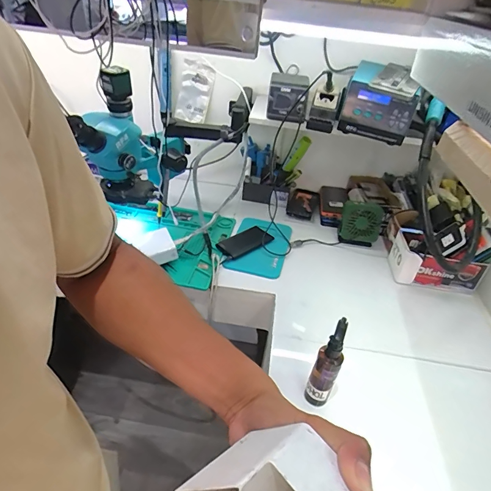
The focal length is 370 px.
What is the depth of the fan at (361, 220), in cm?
95.9
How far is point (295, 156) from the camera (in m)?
1.01
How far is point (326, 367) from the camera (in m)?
0.54
